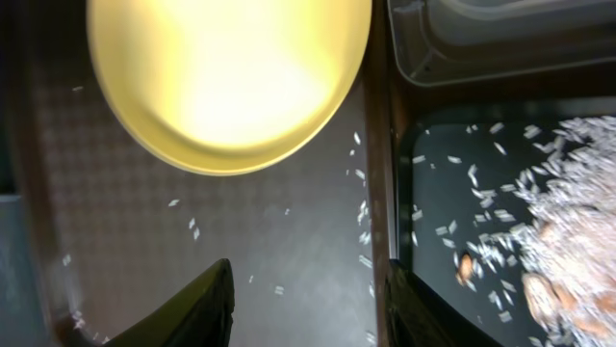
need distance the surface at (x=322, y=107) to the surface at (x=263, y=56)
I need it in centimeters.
5.2
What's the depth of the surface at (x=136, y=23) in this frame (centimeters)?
21.5
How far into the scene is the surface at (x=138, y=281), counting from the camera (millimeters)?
254
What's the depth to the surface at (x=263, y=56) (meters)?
0.198
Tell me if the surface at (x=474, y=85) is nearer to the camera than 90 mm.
nope
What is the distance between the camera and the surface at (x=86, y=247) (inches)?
10.4
